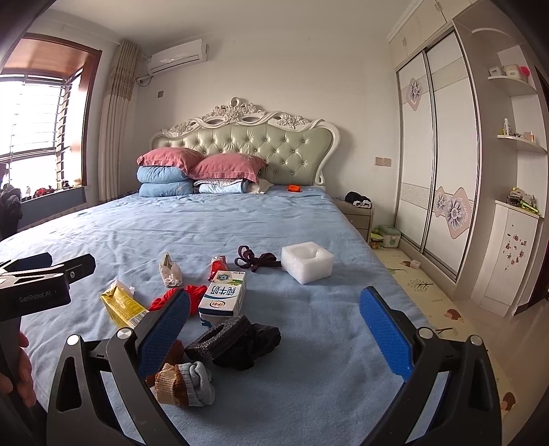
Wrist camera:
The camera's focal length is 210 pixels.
Operator: Point to the foam block.
Robot: (307,261)
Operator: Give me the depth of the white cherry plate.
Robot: I'd need a view that shows the white cherry plate, and this one doesn't.
